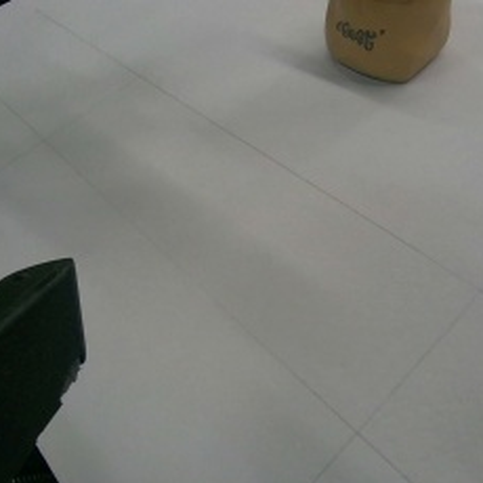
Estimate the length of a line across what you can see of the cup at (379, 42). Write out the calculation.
Real span ≈ 8.0 cm
Edges: (326, 42), (446, 42)
Span in pixels = 446 - 326 = 120 px
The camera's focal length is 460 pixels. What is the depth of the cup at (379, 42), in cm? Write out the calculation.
Distance from the camera = focal length × real span / span in pixels = 460 × 8.0 / 120 = 30.7 cm
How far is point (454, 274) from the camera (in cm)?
23.0
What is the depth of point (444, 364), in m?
0.206
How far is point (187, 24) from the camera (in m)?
0.405
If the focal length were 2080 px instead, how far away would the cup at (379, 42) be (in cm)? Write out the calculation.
Distance from the camera = focal length × real span / span in pixels = 2080 × 8.0 / 120 = 138.7 cm
